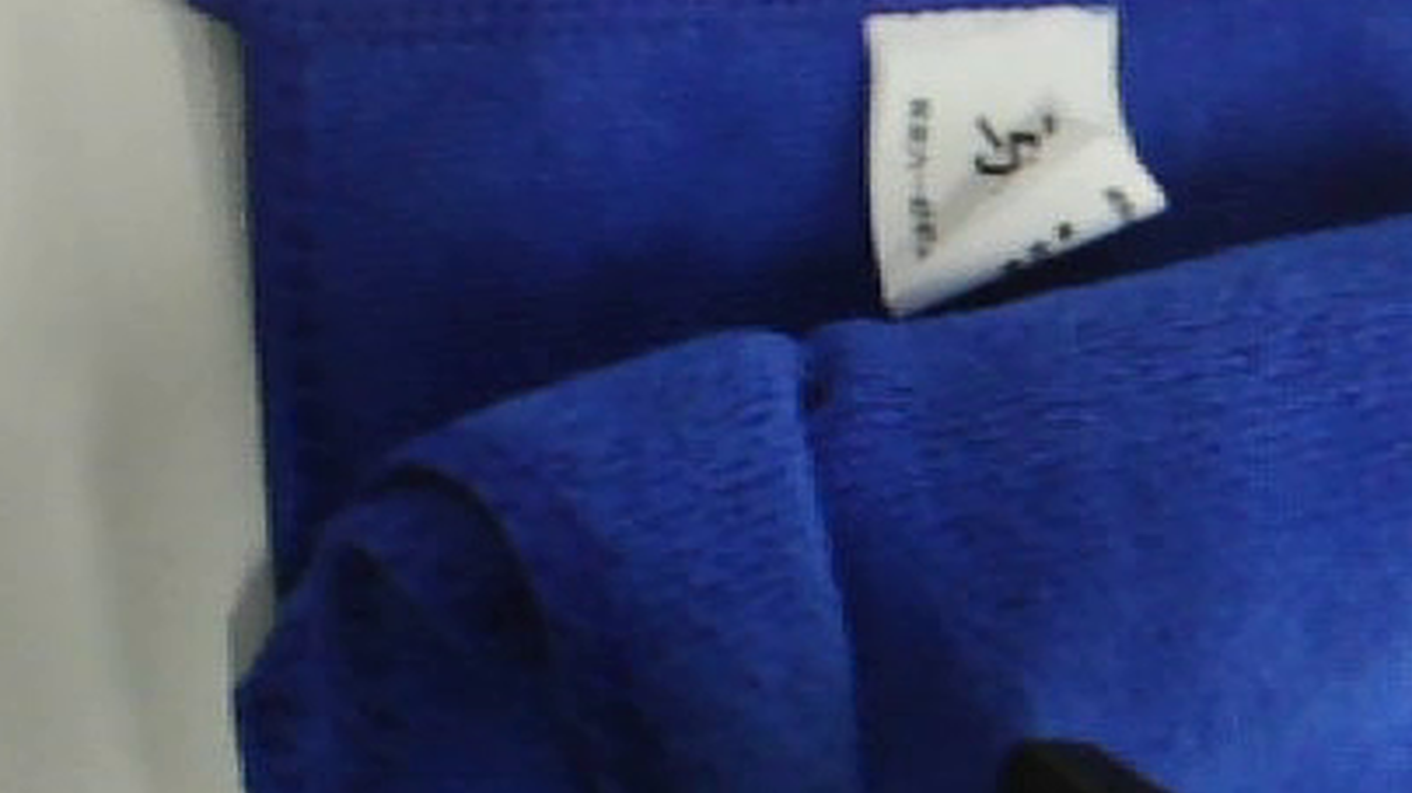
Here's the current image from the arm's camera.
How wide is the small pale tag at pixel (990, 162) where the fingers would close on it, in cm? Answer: 2.6
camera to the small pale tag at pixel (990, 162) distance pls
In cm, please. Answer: 16.3
